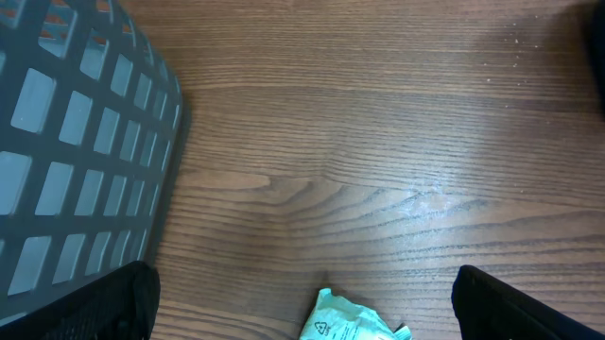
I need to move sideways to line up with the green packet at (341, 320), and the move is 0.030 metres to the right.
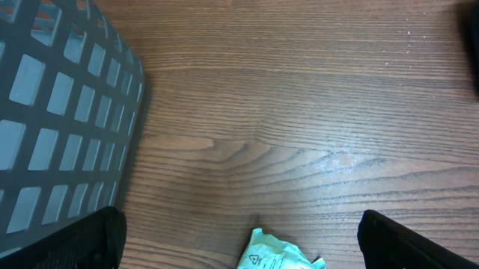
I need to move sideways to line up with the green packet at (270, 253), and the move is 0.030 metres to the right.
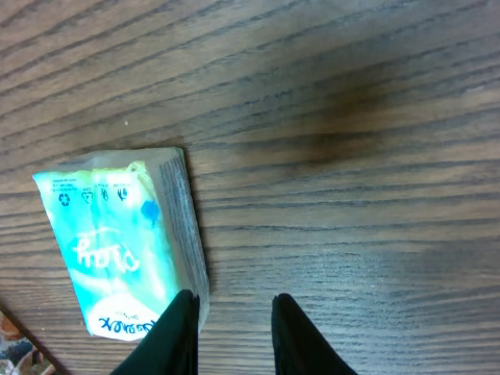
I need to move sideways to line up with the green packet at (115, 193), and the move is 0.043 metres to the left.
